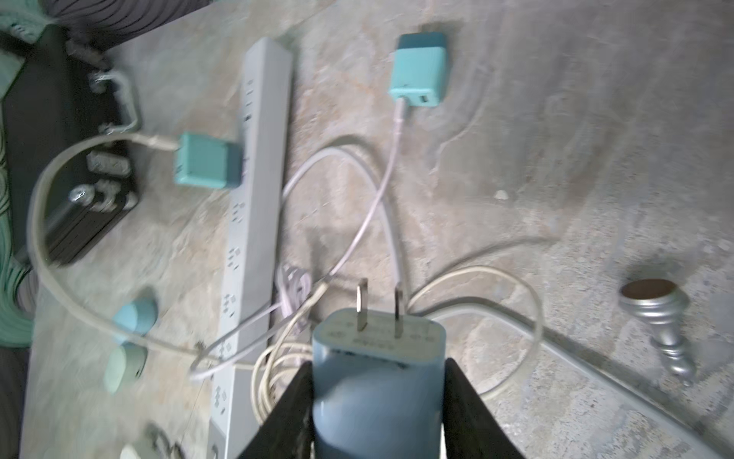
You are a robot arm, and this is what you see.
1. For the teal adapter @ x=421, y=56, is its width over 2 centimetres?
yes
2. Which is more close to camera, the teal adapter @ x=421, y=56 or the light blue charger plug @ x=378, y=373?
the light blue charger plug
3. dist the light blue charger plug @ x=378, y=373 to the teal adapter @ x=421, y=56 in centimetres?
21.5 centimetres
